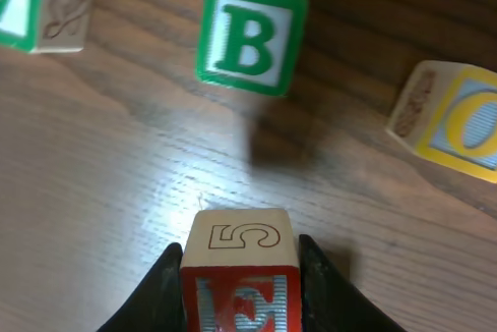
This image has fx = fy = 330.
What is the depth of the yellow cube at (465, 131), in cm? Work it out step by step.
Real span ≈ 2.9 cm
Edges: (453, 167), (488, 71)
Span in the image = sqrt((488 - 453)^2 + (167 - 71)^2) = 102 px
Depth = focal length * real span / span in the image = 330 * 2.9 / 102 = 9.4 cm
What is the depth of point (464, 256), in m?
0.141
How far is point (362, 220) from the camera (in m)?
0.143
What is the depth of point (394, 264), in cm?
14.7
